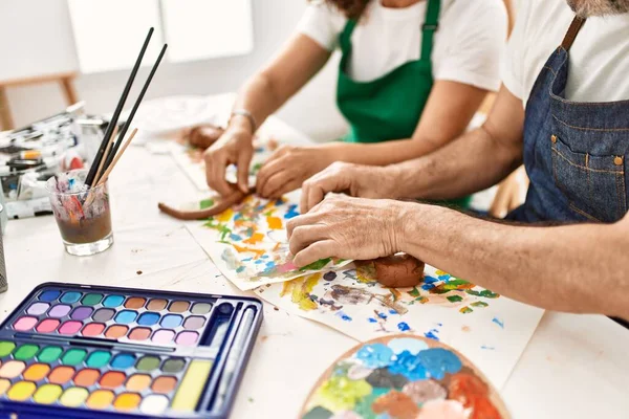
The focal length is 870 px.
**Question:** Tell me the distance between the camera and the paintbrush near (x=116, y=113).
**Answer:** 42.0 inches

